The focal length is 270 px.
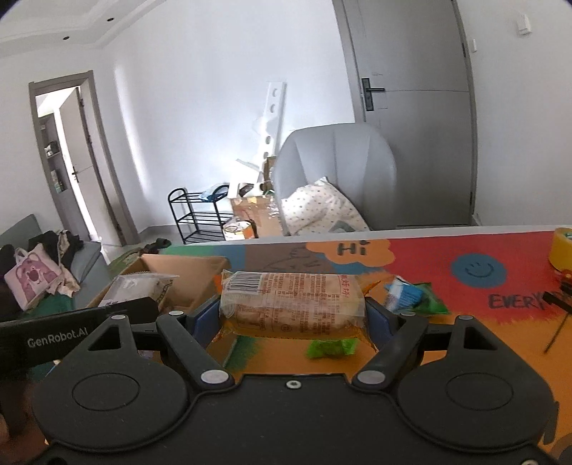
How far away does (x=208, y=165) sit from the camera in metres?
2.155

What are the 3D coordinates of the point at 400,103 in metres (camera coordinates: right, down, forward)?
(0.711, -0.887, 1.531)

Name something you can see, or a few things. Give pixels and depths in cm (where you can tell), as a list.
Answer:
- blue-and-green snack bag (411,297): 27.3 cm
- painted table (447,247): 40.3 cm
- long clear-wrapped biscuit pack (291,304)

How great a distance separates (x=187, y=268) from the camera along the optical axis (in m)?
0.318

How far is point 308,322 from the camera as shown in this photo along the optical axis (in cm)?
11.7

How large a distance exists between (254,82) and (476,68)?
5.126 feet

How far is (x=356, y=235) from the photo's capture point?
497 millimetres

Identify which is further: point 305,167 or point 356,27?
point 356,27

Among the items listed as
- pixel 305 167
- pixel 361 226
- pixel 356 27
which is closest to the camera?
pixel 361 226

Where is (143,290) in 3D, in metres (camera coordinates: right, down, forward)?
(-0.108, 0.039, 0.168)

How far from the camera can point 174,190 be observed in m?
2.379

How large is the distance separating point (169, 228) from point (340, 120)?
79.13 inches

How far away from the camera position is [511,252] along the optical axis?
0.340 metres

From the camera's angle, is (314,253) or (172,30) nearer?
(314,253)

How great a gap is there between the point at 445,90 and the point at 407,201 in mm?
872

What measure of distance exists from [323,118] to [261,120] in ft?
1.440

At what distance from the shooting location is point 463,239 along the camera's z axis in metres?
0.409

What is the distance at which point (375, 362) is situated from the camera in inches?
2.52
